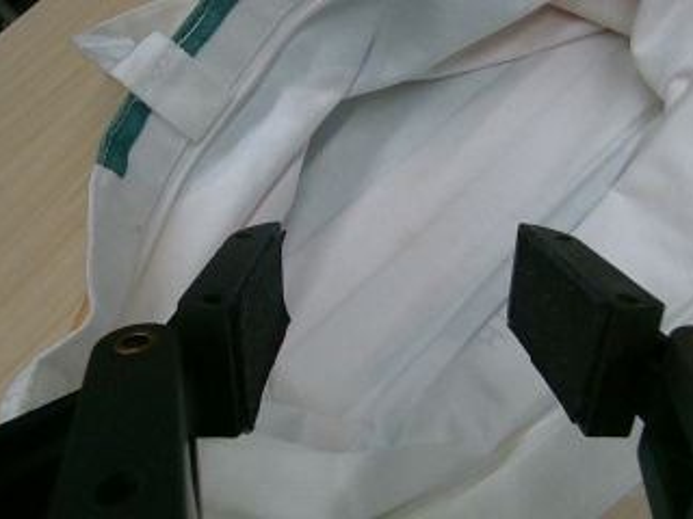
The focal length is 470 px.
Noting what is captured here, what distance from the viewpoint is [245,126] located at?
190 mm

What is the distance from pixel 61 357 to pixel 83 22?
1.011 ft

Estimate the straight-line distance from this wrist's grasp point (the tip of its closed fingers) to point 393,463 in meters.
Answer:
0.07

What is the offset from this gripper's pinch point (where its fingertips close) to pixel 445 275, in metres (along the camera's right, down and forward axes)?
(0.027, 0.005, 0.088)

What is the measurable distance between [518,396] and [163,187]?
14.4 cm

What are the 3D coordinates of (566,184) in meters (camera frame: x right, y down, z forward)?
(0.096, -0.033, 0.200)

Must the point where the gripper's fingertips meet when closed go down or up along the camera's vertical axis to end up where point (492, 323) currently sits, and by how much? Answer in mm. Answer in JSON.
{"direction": "down", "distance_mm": 20}

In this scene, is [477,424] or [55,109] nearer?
[477,424]

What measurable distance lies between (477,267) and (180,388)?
0.506 ft

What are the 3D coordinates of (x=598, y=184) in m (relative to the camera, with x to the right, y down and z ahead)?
(0.103, -0.030, 0.186)

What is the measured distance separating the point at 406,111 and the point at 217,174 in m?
0.11

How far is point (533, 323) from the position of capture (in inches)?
3.88

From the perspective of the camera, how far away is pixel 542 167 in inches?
8.18

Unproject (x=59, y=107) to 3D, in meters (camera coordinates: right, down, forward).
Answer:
(-0.181, -0.097, 0.304)

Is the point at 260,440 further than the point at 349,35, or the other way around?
the point at 349,35

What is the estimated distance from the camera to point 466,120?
228 mm

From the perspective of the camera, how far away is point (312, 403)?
19.0 cm

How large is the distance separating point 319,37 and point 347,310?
0.378ft

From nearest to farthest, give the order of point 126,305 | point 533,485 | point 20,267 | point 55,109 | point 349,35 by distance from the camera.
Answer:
point 533,485 → point 126,305 → point 349,35 → point 20,267 → point 55,109

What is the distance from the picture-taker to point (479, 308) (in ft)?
0.59

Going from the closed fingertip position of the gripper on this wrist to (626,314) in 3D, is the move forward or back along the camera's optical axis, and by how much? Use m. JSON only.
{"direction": "back", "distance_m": 0.039}

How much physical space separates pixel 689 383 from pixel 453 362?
100 millimetres

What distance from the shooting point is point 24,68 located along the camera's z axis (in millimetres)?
329

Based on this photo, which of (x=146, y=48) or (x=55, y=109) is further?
(x=55, y=109)

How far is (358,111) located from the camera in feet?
0.80

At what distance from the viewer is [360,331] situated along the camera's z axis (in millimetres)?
197

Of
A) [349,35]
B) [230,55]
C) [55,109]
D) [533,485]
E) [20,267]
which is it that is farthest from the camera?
[55,109]
